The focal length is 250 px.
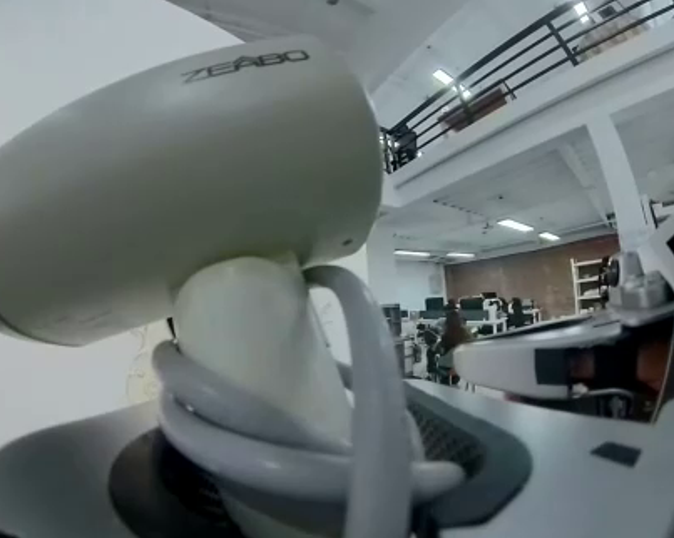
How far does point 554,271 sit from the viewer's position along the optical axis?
5.445m

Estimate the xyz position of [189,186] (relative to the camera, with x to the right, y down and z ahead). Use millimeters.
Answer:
(-42, -24, 64)

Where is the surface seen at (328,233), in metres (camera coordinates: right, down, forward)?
(-0.003, -0.013, 0.093)

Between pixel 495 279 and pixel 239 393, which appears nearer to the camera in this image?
pixel 239 393

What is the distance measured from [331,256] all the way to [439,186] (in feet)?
10.159

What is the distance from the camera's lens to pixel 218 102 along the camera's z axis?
0.063 m

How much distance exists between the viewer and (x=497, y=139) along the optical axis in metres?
2.065

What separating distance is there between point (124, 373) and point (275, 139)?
0.772 meters

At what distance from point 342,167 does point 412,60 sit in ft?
16.090

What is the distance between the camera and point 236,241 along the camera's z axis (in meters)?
0.079

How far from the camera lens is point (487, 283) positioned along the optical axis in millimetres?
5830

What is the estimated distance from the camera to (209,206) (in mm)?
68

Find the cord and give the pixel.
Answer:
(368, 433)

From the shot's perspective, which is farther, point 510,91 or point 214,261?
point 510,91

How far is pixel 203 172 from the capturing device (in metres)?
0.064

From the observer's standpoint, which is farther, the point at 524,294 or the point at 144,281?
the point at 524,294

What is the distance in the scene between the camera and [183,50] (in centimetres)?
69.2

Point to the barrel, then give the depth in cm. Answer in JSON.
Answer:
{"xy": [169, 194], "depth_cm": 6.3}

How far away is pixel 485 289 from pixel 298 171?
6.812m
